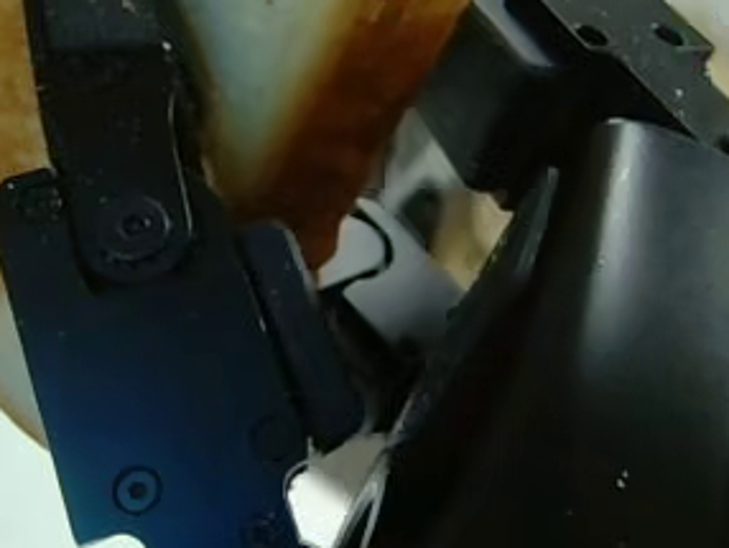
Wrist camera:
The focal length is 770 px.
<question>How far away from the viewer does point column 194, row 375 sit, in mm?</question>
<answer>It's about 72 mm away.</answer>
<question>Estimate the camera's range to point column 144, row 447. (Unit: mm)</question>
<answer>About 70 mm from the camera.</answer>
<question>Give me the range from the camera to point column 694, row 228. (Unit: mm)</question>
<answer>I'd estimate 71 mm.</answer>
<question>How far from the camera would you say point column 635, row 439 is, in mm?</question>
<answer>59 mm from the camera.</answer>
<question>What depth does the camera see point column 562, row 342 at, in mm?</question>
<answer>Looks like 62 mm.</answer>
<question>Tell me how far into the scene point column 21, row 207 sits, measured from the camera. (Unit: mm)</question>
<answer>Maybe 76 mm.</answer>
